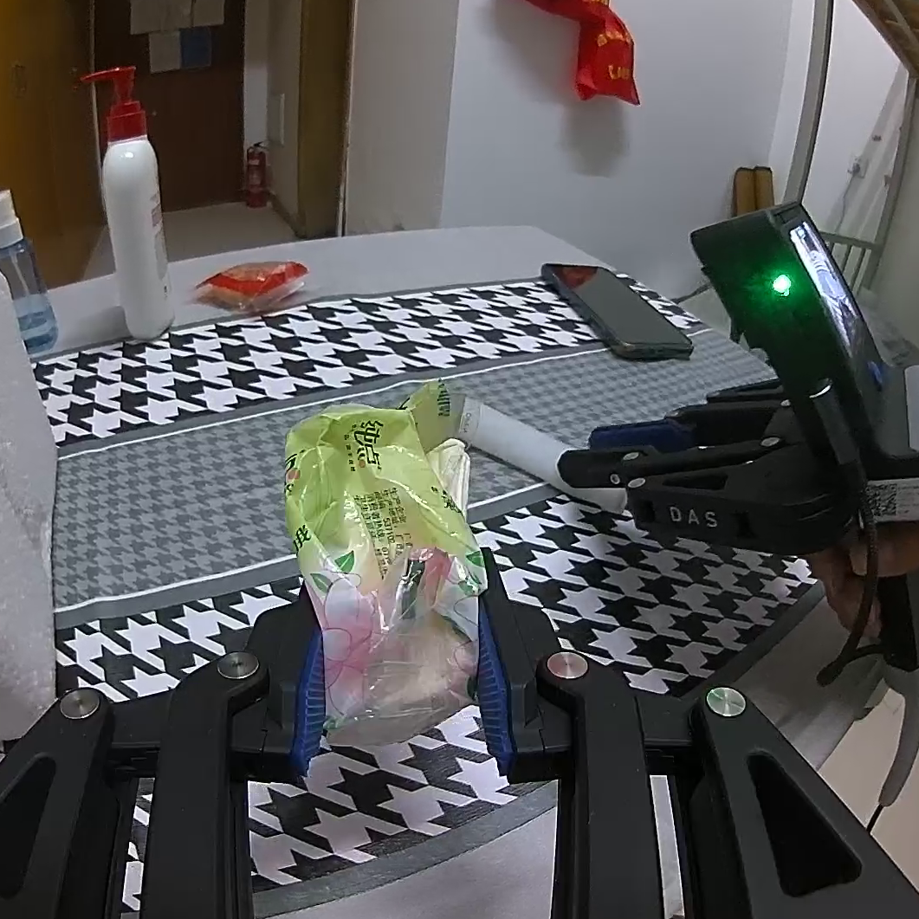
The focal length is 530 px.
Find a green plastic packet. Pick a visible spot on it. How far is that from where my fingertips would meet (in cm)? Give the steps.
Where the fingertips would meet: pixel (399, 565), depth ≈ 13.1 cm
Green plastic packet: pixel (388, 556), depth ≈ 10.1 cm
Forward = object depth - fingertip depth = 10.1 - 13.1 = -3.0 cm
Right of the fingertips ≈ -0.2 cm
Down from the fingertips ≈ -1.0 cm
Distance = √(forward² + right² + down²) = √((-3.0)² + (-0.2)² + (-1.0)²) = 3.2 cm
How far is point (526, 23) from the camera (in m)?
1.10
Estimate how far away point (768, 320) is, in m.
0.12
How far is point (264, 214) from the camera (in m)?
3.28
